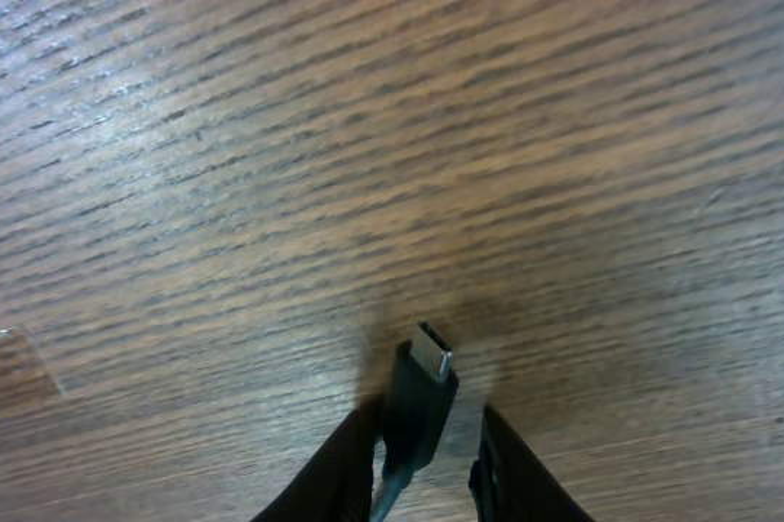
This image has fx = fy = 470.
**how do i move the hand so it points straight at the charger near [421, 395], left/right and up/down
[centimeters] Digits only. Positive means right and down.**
(+0.0, -1.3)

